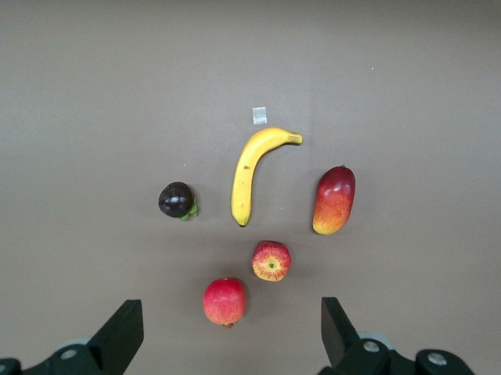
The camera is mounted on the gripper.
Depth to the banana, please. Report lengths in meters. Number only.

0.516

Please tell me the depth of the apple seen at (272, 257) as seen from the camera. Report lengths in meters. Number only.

0.503

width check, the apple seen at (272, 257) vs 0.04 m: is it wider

yes

